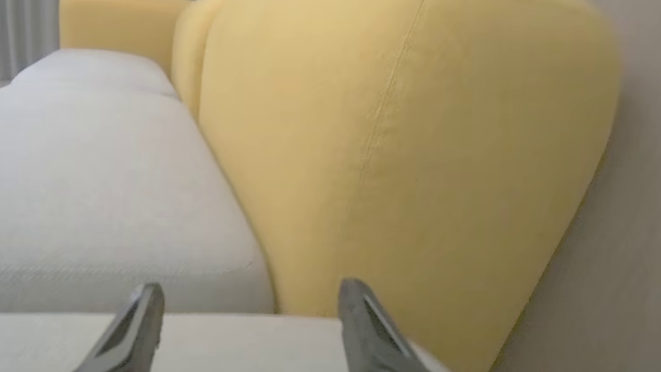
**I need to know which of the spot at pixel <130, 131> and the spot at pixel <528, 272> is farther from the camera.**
It's the spot at pixel <130, 131>.

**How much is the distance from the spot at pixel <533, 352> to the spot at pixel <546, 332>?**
About 3.3 cm.

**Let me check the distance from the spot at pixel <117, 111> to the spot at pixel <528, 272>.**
87.8 cm

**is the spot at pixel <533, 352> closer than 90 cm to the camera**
Yes

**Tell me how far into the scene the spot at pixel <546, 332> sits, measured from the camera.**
Around 58.0 cm.

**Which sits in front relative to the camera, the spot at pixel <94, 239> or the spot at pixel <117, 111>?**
It's the spot at pixel <94, 239>.

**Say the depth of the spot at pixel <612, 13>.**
Roughly 56.2 cm from the viewpoint.

